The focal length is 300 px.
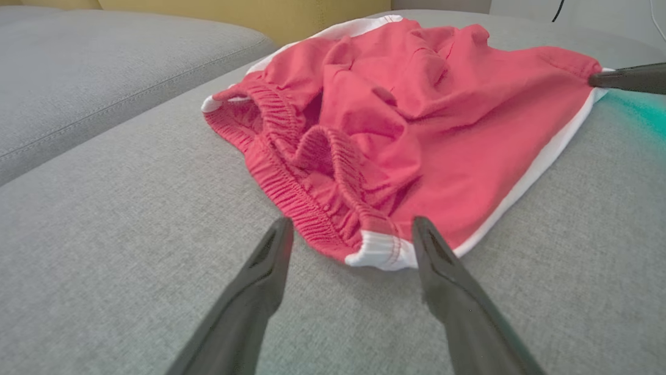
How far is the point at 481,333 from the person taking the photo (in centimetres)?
6.1

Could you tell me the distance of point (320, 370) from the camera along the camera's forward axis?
108 mm

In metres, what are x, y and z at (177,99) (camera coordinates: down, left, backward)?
(-0.089, 0.156, -0.312)

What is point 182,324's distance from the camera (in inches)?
4.82

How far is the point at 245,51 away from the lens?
0.590m

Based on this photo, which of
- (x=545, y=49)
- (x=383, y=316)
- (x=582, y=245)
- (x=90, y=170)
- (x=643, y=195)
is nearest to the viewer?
(x=383, y=316)

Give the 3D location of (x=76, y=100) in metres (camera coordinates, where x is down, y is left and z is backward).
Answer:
(-0.122, 0.359, -0.430)

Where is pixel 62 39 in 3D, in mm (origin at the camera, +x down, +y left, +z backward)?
(-310, 565, -641)

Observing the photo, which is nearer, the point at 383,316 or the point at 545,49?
the point at 383,316

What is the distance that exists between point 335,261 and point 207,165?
11.5 cm

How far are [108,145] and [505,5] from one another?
1.041 metres

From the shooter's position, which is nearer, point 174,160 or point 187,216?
point 187,216

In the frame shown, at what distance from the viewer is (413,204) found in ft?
0.495

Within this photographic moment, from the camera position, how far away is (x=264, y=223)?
0.520ft

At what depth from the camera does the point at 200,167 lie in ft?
0.663

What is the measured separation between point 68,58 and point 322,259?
64.9cm

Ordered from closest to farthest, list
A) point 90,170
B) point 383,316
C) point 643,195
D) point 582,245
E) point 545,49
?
point 383,316
point 582,245
point 643,195
point 90,170
point 545,49

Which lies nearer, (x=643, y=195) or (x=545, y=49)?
(x=643, y=195)

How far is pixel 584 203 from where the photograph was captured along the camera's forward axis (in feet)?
0.533

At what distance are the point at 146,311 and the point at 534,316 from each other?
6.57 inches

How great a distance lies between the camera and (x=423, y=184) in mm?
162

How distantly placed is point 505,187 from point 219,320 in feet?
0.512

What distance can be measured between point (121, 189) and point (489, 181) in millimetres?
225
